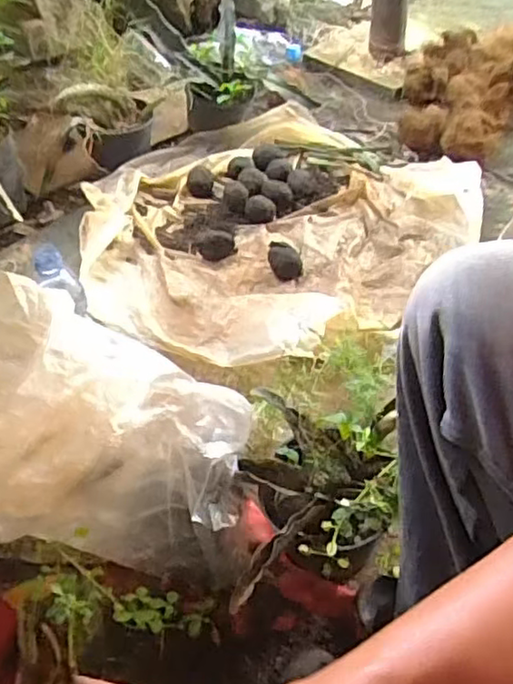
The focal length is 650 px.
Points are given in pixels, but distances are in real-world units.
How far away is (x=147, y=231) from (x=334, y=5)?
1.270 metres

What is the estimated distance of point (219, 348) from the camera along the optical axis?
0.917 m

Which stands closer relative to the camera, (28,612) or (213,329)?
(28,612)

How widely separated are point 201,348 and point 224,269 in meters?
0.220

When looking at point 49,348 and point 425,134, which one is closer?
point 49,348

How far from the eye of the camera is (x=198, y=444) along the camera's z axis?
0.625m

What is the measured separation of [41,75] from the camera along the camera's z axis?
1.430 meters

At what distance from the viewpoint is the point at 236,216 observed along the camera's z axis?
3.841 feet

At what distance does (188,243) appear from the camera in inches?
45.31

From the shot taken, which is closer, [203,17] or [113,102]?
[113,102]

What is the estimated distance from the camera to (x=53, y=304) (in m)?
0.615

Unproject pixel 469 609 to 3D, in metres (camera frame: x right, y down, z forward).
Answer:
(0.118, 0.148, 0.348)

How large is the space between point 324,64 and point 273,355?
42.00 inches

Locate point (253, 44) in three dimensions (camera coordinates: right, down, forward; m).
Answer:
(-0.005, -0.724, 1.645)

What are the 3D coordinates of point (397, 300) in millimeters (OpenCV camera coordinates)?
(219, -64, 1013)

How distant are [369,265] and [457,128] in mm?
390

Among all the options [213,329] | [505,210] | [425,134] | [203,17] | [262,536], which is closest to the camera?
[262,536]

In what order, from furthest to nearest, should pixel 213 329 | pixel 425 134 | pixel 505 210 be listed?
pixel 425 134 > pixel 505 210 > pixel 213 329

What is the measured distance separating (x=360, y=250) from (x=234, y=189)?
0.262 meters

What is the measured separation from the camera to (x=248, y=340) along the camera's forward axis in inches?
35.35

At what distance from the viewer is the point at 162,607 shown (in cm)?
61.8

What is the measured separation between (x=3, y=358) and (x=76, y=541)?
0.633ft

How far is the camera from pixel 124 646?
676 mm
